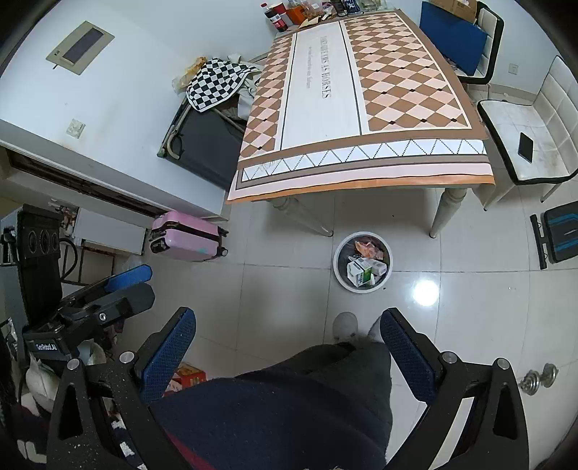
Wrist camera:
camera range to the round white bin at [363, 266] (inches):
34.4
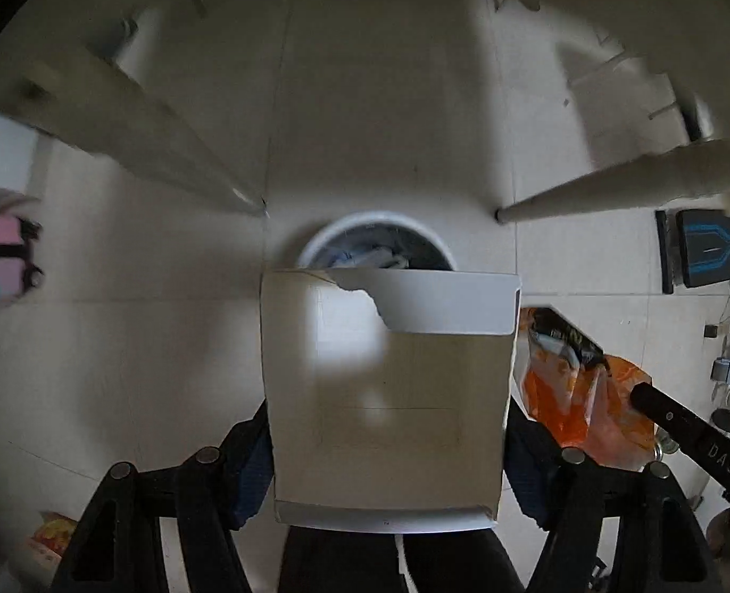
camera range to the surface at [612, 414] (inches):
5.3
